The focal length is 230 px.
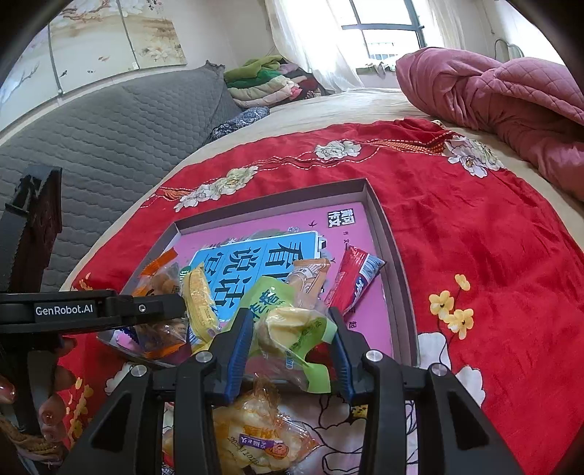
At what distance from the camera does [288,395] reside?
126mm

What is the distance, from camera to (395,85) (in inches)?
72.41

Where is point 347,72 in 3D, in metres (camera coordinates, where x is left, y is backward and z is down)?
(-0.622, -1.738, -1.964)

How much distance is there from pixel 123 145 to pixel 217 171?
54.5 centimetres

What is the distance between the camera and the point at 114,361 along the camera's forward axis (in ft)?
0.56

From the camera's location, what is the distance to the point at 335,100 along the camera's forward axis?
1.02 meters

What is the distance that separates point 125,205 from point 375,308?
2.826 feet

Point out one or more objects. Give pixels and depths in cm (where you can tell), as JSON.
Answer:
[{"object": "pink quilt", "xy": [511, 110]}, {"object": "tan packet", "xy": [310, 274], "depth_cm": 17.4}, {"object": "green packet", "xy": [292, 329], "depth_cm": 11.5}, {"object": "loose yellow snack packet", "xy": [252, 435], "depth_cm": 8.4}, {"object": "grey padded headboard", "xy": [110, 128]}, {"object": "red packet", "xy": [354, 281], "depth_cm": 15.0}]

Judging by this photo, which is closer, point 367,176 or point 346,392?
point 346,392

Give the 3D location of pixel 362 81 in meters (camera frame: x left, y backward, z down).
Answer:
(-0.852, -1.913, -2.020)

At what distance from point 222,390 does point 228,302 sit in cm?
14.4

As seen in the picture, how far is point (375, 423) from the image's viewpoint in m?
0.05

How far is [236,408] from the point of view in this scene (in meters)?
0.09

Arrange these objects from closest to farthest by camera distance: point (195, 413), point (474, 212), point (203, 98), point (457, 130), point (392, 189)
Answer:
point (195, 413)
point (474, 212)
point (392, 189)
point (457, 130)
point (203, 98)

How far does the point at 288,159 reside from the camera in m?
0.42

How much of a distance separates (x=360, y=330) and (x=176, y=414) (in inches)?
5.01

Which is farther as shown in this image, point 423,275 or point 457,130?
point 457,130

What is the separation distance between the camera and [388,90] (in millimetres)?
1038
